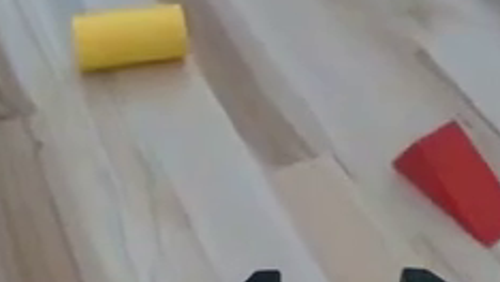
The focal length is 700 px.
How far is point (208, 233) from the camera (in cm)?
31.8
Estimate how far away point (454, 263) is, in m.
0.314
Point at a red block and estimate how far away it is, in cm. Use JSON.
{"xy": [441, 161], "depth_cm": 33.1}
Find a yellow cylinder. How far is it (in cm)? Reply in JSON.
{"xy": [131, 37], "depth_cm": 37.5}
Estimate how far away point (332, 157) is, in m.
0.354
